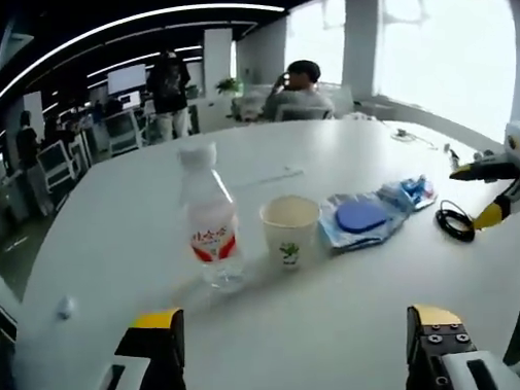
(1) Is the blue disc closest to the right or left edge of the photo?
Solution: Right
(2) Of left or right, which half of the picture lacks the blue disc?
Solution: Left
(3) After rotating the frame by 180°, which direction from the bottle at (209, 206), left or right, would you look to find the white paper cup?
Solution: Left
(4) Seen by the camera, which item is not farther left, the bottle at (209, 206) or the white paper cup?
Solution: The white paper cup
